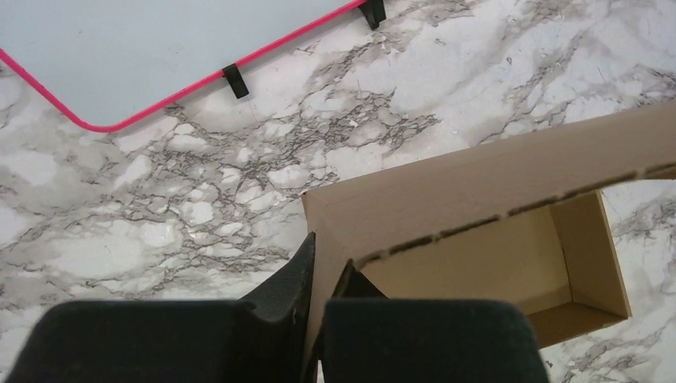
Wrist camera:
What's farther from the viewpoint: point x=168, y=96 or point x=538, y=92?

point x=538, y=92

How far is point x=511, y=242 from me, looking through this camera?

35.6 centimetres

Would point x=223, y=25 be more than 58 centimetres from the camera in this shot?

nope

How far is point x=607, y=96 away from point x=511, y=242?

20.2 centimetres

